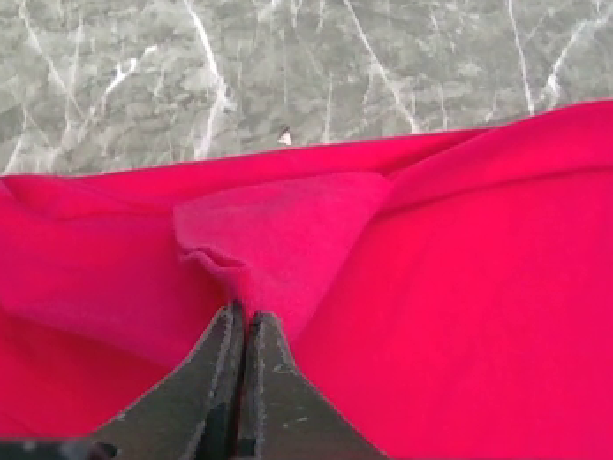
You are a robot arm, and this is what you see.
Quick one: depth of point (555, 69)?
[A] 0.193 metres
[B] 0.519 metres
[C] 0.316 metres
[B] 0.519 metres
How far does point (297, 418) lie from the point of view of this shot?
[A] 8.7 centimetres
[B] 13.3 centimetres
[A] 8.7 centimetres
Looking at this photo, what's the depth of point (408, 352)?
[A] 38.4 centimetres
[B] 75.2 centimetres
[A] 38.4 centimetres
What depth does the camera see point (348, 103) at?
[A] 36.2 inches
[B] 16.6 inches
[B] 16.6 inches
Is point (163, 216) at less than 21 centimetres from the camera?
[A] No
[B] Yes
[A] No
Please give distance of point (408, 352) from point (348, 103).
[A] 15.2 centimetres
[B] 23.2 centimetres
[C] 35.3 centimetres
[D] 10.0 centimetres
[A] 15.2 centimetres
